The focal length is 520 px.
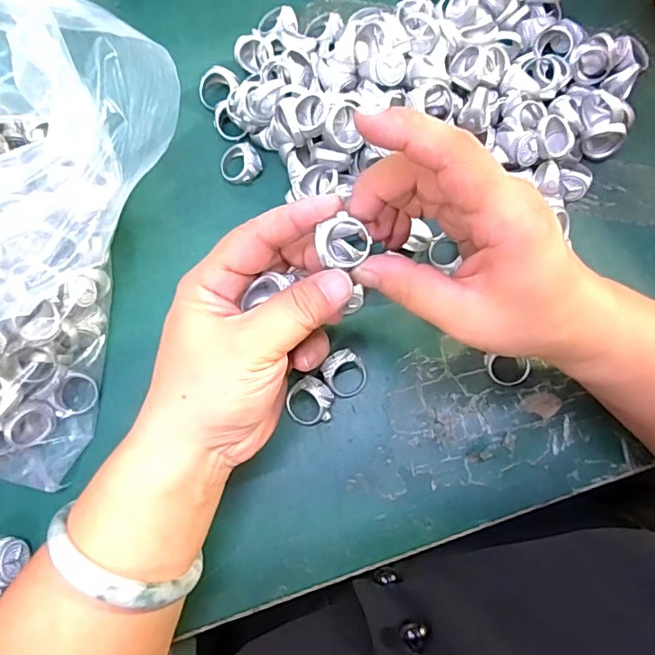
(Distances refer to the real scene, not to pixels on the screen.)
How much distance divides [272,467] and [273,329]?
10.8 cm

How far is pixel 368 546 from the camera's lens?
0.904ft

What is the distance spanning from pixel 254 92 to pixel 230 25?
0.342 feet

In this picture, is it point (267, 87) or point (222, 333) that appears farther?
point (267, 87)

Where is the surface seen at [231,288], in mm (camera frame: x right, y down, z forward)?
(-43, -17, 230)

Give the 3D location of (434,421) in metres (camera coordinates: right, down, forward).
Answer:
(0.060, 0.052, 0.291)

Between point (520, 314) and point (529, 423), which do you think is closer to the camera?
point (520, 314)

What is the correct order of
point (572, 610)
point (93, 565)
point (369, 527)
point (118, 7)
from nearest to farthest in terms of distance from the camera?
point (572, 610) < point (93, 565) < point (369, 527) < point (118, 7)

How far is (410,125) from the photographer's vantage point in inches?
7.20

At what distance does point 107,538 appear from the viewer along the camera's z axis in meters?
0.21

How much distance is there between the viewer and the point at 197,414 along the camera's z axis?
0.21 meters

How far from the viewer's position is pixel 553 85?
1.055 ft

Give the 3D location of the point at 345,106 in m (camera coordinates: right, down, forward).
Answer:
(0.010, -0.126, 0.290)

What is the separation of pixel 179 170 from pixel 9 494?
0.702ft

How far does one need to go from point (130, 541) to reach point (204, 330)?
0.09m

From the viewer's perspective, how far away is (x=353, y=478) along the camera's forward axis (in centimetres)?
28.4

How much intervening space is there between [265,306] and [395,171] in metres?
0.08

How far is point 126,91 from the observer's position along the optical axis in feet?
0.82

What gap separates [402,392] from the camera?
11.67 inches

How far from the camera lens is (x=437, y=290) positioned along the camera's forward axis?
217 millimetres

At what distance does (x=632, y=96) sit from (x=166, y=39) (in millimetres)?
329

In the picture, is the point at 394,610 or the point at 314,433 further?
the point at 314,433

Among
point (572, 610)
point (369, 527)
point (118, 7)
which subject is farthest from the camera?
point (118, 7)
